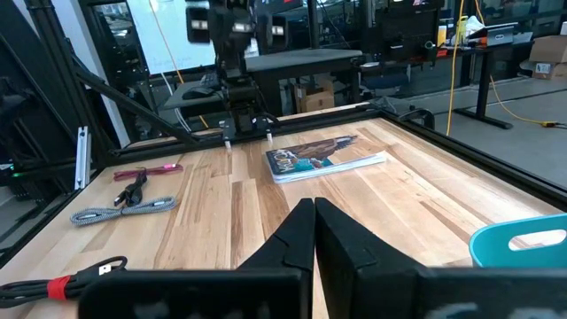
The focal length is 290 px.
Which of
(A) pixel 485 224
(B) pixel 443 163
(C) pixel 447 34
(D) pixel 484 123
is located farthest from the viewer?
(D) pixel 484 123

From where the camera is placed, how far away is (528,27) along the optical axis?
162.43 inches

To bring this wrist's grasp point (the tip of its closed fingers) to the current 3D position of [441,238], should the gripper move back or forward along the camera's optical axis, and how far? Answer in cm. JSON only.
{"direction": "forward", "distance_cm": 22.4}

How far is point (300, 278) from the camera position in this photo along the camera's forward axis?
1.40 inches

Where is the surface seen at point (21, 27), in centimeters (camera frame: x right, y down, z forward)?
(-226.0, -111.5, 241.6)

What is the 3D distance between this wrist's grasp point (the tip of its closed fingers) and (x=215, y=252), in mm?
291

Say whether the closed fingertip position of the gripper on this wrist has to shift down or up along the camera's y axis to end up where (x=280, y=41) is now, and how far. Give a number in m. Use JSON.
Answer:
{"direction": "up", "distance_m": 0.249}

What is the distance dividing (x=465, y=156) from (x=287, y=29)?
15.96 inches

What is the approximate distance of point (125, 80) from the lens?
3.337 m

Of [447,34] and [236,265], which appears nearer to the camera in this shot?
[236,265]

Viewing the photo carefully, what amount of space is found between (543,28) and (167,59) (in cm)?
514.6

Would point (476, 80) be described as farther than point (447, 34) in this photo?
Yes

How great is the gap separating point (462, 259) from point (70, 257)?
1.611ft

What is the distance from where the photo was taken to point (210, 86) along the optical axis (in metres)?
1.078

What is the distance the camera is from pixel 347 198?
43.7 centimetres

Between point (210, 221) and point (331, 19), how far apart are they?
353.0 cm

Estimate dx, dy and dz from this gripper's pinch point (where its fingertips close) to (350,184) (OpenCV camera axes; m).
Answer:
(0.090, 0.023, 0.365)

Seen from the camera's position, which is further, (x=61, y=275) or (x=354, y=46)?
(x=354, y=46)

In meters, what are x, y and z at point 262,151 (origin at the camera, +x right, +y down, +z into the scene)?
(-0.060, -0.019, 0.655)

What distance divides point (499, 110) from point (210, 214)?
11.785 ft

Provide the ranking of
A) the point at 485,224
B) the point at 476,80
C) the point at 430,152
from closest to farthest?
1. the point at 485,224
2. the point at 430,152
3. the point at 476,80

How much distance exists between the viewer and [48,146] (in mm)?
2347

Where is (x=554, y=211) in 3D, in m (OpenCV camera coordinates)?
(0.324, 0.064, 0.349)

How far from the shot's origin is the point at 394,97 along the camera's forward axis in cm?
360.8

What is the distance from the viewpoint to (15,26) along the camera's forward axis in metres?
2.362

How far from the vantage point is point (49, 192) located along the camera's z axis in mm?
2527

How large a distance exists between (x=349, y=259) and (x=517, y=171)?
0.478 metres
